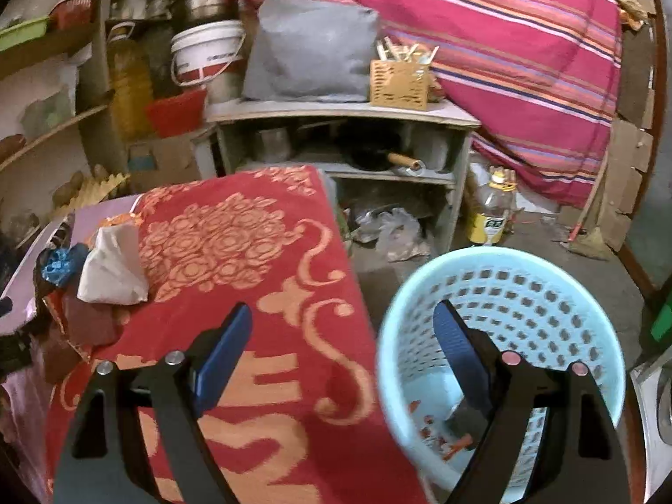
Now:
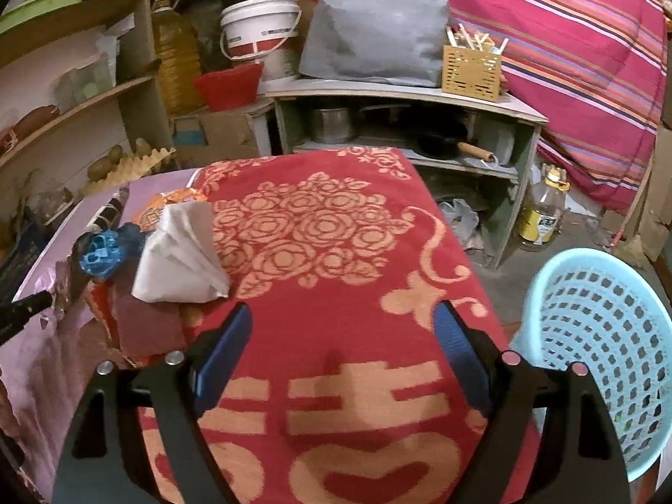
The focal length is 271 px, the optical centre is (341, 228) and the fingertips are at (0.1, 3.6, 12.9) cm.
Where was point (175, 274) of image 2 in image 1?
[107, 282]
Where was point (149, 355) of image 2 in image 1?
[91, 346]
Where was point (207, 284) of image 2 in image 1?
[131, 290]
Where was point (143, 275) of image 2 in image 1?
[84, 282]
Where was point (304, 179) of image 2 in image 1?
[222, 200]
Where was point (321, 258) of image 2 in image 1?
[219, 267]
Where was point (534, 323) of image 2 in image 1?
[389, 323]
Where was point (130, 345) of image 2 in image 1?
[77, 338]
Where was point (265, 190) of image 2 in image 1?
[189, 211]
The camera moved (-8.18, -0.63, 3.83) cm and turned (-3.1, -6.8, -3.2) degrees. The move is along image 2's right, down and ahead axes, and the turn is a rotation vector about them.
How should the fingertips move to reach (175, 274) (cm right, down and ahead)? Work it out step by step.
In image 1: (107, 282)
Lens distortion: too large to triangulate
Depth by eye ~ 17.7 cm
Right of the camera ~ -12.8 cm
Down from the camera ~ 3.5 cm
Offset = (right, down, depth) - fingertips = (-12.8, 3.5, 17.7) - (0.1, 3.6, 12.9) = (-12.9, -0.1, 4.8) cm
Between the fingers? no
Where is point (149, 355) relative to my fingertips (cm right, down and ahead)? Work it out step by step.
In image 1: (91, 346)
Lens distortion: too large to triangulate
Depth by eye ~ 15.6 cm
Right of the camera ~ -15.2 cm
Down from the camera ~ 10.1 cm
Offset = (right, down, depth) - fingertips = (-15.2, 10.1, 15.6) - (0.1, 3.6, 12.9) = (-15.3, 6.5, 2.7) cm
Between the fingers? no
